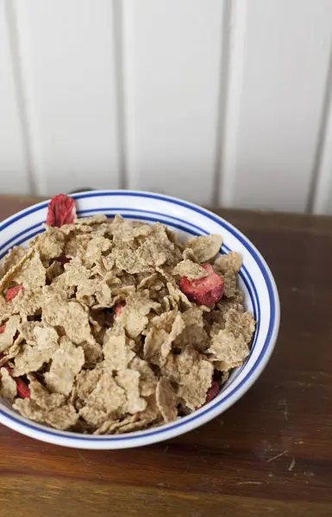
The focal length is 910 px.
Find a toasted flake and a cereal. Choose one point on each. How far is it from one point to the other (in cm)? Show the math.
Toasted flake: at (65, 367), depth ≈ 42.8 cm
Cereal: at (204, 246), depth ≈ 48.4 cm
Offset in the image plane ≈ 8.9 cm
Depth offset = 48.4 - 42.8 = 5.6 cm
Straight-line distance = √(offset in the image plane² + depth offset²) = √(8.9² + 5.6²) = 10.5 cm
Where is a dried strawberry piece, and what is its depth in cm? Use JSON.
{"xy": [203, 288], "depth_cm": 45.4}
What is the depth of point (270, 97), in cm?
56.5
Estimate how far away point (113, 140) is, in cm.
59.3
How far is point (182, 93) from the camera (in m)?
0.566
